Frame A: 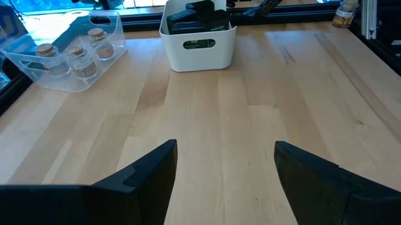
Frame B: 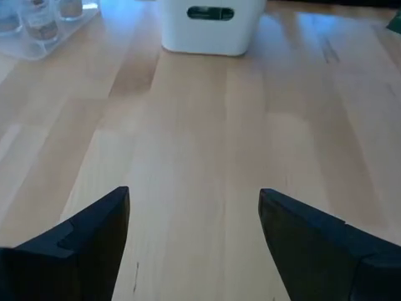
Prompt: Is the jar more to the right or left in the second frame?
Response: left

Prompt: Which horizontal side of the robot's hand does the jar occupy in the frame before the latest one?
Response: left

